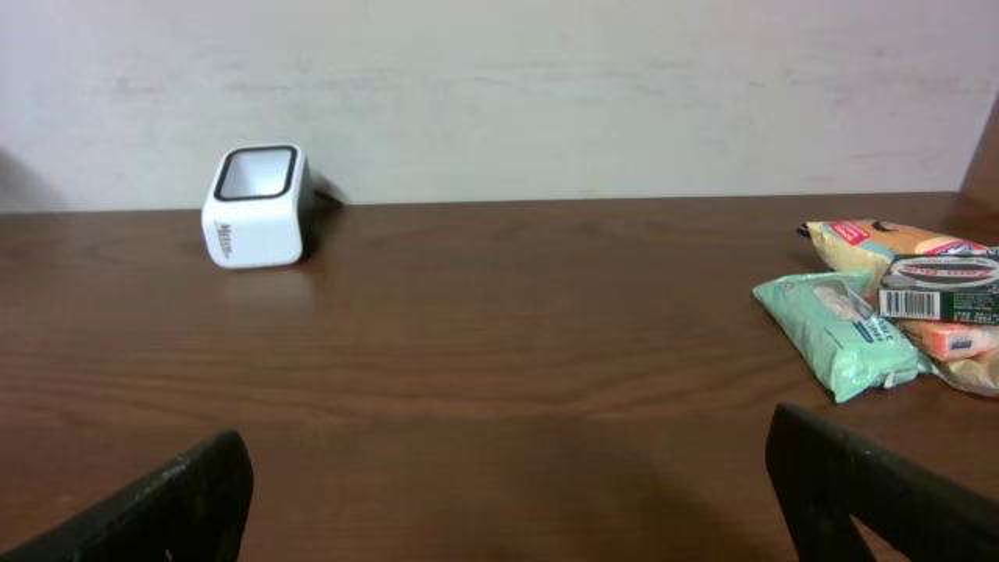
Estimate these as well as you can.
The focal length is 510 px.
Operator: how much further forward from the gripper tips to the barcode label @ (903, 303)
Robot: About 222 millimetres, forward only.
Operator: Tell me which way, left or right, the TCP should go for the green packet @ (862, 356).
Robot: Hmm, right.
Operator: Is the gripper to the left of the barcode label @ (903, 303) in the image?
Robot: yes
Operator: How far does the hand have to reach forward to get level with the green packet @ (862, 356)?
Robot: The green packet @ (862, 356) is 200 millimetres ahead.
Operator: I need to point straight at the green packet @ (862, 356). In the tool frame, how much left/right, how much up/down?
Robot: Aligning the claw with the green packet @ (862, 356) in the end effector's frame takes 233 millimetres to the right and 107 millimetres down.
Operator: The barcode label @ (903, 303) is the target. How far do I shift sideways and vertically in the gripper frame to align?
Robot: Move the gripper 265 millimetres to the right and 80 millimetres down.
